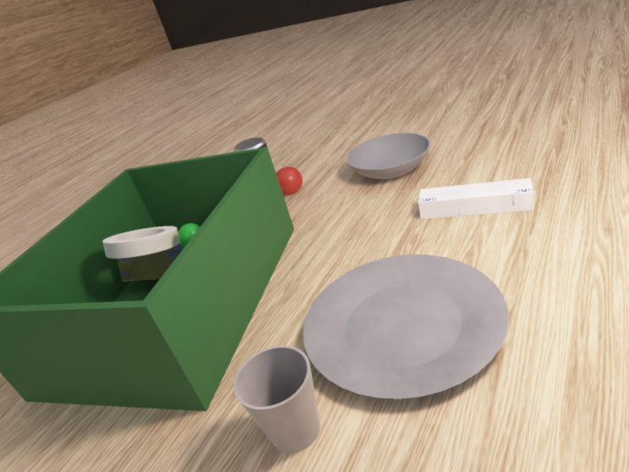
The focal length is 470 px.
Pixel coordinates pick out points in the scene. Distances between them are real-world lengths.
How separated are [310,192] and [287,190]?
0.05m

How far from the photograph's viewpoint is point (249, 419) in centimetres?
54.1

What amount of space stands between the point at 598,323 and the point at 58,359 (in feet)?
2.11

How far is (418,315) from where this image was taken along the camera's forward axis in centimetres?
60.8

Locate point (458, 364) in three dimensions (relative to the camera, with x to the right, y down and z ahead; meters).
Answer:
(0.159, 0.141, 0.517)

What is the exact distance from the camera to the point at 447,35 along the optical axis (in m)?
1.89

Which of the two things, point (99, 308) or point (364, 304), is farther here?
point (364, 304)

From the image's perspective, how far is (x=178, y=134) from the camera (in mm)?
1668

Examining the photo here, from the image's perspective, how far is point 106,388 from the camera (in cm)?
59.3

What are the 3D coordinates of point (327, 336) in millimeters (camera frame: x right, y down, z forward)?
(17, 130, 607)

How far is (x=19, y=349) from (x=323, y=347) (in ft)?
1.26

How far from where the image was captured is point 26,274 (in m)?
0.67

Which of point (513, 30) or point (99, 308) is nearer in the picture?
point (99, 308)

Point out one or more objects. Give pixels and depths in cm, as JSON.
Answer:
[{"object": "box", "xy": [477, 199], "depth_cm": 75.5}, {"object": "bowl", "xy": [389, 155], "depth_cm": 103.2}, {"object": "plate", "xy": [406, 326], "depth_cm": 59.6}]

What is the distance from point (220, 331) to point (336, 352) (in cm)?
15.4

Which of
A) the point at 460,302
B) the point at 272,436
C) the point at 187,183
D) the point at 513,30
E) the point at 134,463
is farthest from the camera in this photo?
the point at 513,30

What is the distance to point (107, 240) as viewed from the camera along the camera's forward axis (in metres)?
0.73

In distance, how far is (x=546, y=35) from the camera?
1.52 metres
